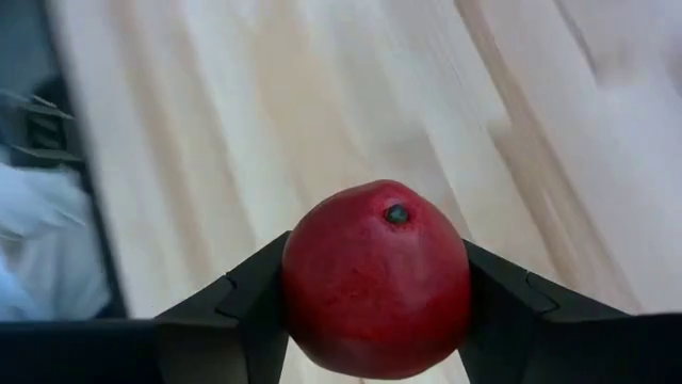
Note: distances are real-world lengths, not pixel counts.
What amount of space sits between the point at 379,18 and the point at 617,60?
127 mm

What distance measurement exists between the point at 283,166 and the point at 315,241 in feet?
0.548

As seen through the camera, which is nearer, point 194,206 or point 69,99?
point 194,206

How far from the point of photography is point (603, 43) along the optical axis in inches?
6.67

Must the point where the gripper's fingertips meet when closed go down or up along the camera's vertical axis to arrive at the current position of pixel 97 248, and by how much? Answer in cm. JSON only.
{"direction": "down", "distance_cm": 3.2}

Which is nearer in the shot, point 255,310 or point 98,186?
point 255,310

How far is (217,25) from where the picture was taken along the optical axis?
259 millimetres

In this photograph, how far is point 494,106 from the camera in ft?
0.613

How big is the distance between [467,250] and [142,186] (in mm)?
273

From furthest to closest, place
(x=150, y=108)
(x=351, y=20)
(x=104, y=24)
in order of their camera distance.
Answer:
1. (x=104, y=24)
2. (x=150, y=108)
3. (x=351, y=20)

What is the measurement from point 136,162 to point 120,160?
0.063ft

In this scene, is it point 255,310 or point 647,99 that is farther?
point 647,99

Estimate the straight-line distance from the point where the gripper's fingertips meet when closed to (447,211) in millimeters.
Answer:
99

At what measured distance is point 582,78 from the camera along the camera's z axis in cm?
17.2

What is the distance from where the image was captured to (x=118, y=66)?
0.975 feet

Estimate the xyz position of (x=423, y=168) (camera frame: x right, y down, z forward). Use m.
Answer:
(0.049, -0.012, 0.200)

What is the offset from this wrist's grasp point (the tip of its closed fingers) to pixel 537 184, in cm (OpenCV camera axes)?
(9.2, -2.1, 6.9)

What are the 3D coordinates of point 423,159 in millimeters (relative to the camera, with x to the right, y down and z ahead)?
(49, -17, 200)

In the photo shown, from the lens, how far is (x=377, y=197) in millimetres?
72

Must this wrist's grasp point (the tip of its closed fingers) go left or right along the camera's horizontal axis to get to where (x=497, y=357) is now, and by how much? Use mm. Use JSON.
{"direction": "right", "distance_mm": 22}

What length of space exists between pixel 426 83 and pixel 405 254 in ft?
0.514

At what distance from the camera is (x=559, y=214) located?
174 mm

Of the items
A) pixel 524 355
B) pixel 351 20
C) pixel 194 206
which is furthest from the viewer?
pixel 194 206

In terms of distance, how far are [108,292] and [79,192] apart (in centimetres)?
9.3

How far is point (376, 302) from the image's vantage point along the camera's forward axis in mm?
67

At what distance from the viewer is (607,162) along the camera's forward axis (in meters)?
0.167

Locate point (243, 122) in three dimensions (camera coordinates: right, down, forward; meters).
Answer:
(-0.068, -0.048, 0.247)
